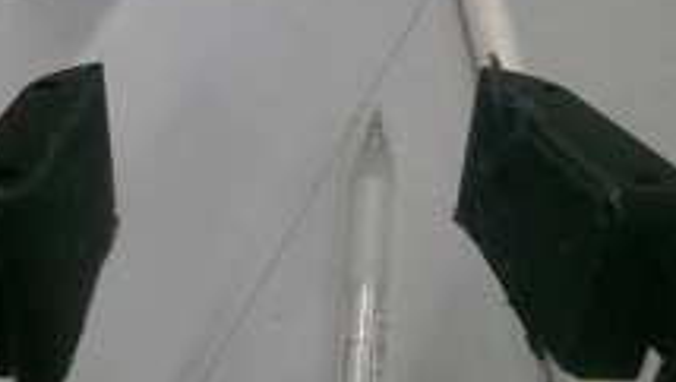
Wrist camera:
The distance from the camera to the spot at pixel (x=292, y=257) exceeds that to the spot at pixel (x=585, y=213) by 0.102m.
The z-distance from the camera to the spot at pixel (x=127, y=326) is 0.173m.
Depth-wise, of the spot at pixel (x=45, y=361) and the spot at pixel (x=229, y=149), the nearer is the spot at pixel (x=45, y=361).
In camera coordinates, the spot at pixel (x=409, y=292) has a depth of 0.190m.
